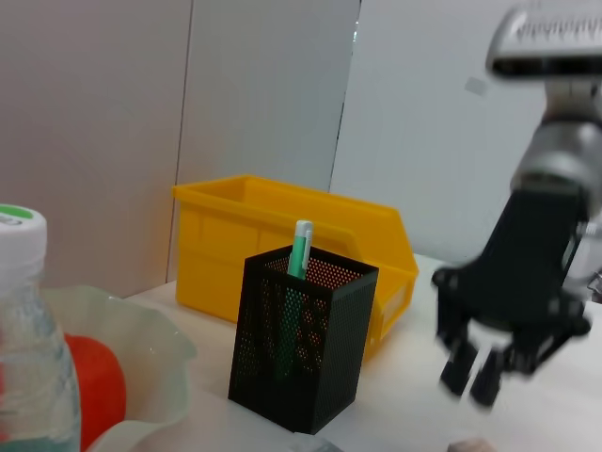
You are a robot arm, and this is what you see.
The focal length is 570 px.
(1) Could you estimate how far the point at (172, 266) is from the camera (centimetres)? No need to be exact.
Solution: about 63 centimetres
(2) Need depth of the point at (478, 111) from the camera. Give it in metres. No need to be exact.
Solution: about 0.85 metres
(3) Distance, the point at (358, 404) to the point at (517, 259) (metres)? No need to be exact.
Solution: about 0.18 metres
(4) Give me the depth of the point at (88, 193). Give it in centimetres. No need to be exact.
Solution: about 50 centimetres
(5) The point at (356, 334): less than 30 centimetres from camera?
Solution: no
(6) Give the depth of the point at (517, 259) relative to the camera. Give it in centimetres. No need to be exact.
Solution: about 34 centimetres
